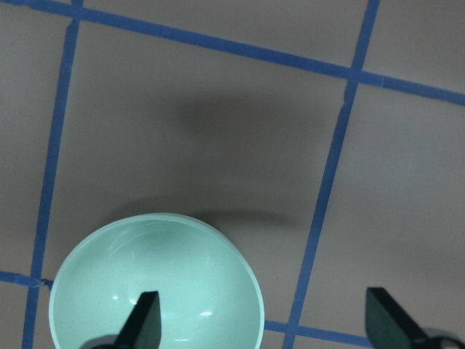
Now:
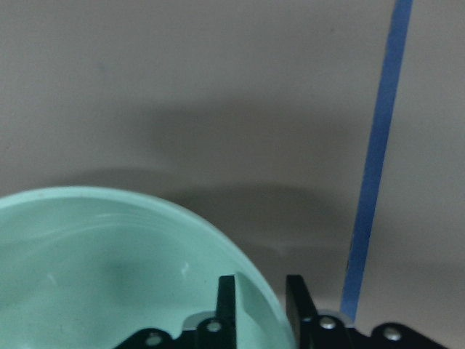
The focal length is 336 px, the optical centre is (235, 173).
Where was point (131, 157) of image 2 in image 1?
[174, 188]
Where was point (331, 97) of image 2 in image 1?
[298, 159]
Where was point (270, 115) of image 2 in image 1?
[260, 168]
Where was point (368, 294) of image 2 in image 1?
[314, 280]
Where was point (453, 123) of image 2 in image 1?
[372, 179]
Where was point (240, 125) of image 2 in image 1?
[241, 173]
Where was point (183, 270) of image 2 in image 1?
[201, 259]
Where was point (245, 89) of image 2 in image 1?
[246, 151]
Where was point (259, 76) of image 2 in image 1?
[255, 144]
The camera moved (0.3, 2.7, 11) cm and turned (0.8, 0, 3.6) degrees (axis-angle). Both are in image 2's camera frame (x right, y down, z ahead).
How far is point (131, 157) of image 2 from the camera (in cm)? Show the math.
Match in image 1: (174, 188)
Lens distortion: small
With the camera's turn undone = (174, 188) rotated by (-0.8, 0, -3.6) degrees = (175, 197)
Disparity in x = 175 - 131 = 44 px
Pixels from centre = 175 - 235 = -60 px
Depth = (focal length * move right - pixels from centre * move ahead) / disparity = (336 * 0.3 - (-60) * 11) / 44 = (100.8 - (-660)) / 44 = 760.8 / 44 = 17.3 cm
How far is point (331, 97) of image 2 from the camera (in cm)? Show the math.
Match in image 1: (298, 159)
Lens distortion: small
With the camera's turn undone = (298, 159) rotated by (-0.8, 0, -3.6) degrees = (297, 160)
Disparity in y = 160 - 97 = 63 px
Pixels from centre = 160 - 173 = -13 px
Depth = (focal length * move down - pixels from centre * move ahead) / disparity = (336 * 2.7 - (-13) * 11) / 63 = (907.2 - (-143)) / 63 = 1050.2 / 63 = 16.7 cm
